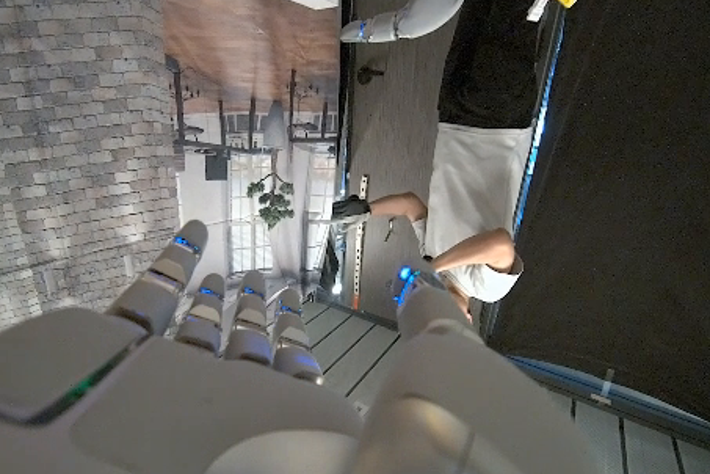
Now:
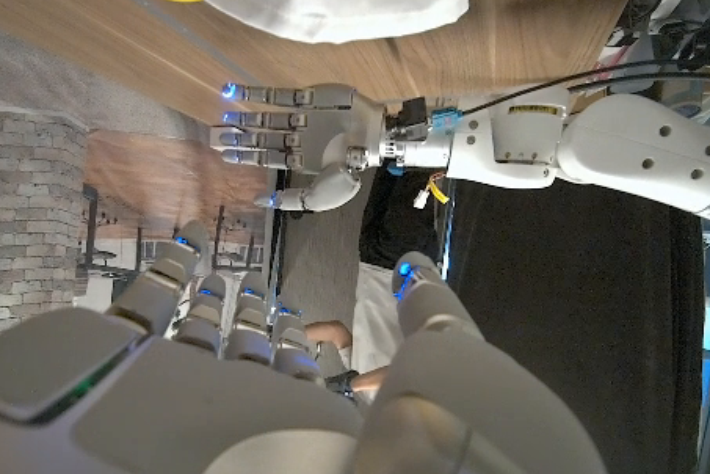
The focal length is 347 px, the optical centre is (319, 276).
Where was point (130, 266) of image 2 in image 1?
[216, 140]
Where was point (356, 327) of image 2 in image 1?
[433, 196]
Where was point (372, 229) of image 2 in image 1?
[456, 79]
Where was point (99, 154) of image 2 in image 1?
[173, 19]
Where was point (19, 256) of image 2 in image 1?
[127, 135]
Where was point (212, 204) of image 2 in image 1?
[284, 69]
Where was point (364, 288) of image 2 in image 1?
[443, 152]
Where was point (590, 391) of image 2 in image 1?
[707, 256]
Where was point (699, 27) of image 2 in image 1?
out of view
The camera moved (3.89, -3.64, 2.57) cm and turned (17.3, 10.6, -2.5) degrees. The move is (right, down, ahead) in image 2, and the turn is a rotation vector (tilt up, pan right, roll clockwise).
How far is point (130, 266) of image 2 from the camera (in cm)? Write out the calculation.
Match in image 1: (216, 140)
Lens distortion: small, but non-square pixels can throw off triangulation
Depth by eye ≈ 75.1 cm
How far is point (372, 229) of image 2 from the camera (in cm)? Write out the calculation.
Match in image 1: (456, 79)
Lens distortion: small, but non-square pixels can throw off triangulation
Depth by eye ≈ 124.6 cm
